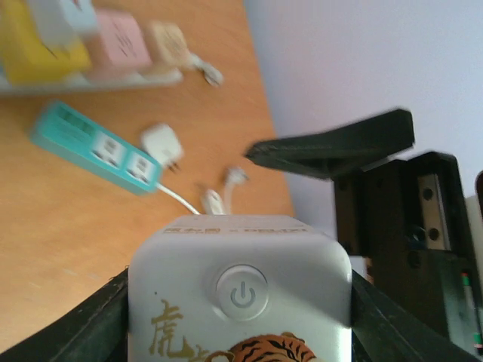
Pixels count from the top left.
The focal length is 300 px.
[request] Going left to right through the image, is the yellow cube at pixel x=29, y=62 the first of the pink cube at pixel x=118, y=50 and the yellow cube at pixel x=29, y=62 you would count?
[reply] yes
[request] Which edge should a side-to-side scan start from, left or right, if the yellow cube at pixel x=29, y=62 is meant to come after the pink cube at pixel x=118, y=50?
[reply] right
[request] Should a rope on the block at pixel x=63, y=20 be pulled rightwards to centre it in the frame?
[reply] yes
